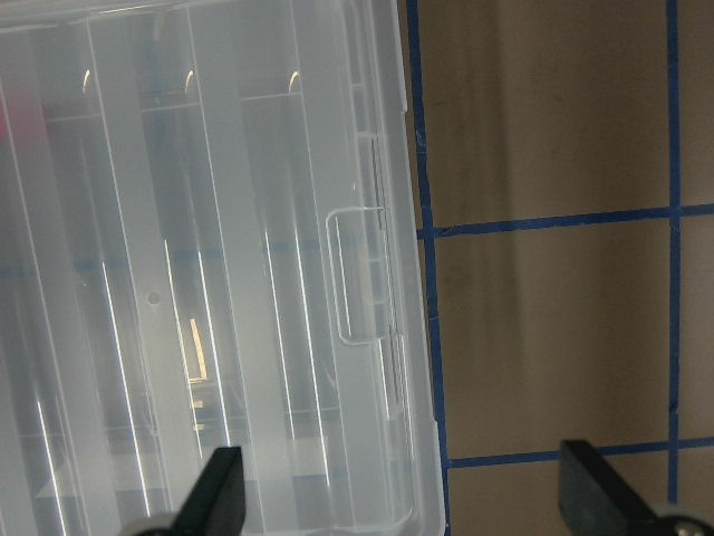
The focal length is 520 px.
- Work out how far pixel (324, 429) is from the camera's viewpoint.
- ~49.6 cm
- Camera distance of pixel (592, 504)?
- ~12.4 cm
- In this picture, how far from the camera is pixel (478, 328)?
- ~51.0 cm
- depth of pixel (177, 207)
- ~46.5 cm
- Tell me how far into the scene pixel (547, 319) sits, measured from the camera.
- ~50.9 cm
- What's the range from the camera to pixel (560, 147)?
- ~48.4 cm
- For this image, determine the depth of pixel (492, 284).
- ~50.4 cm
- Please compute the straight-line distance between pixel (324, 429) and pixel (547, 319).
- ~24.3 cm
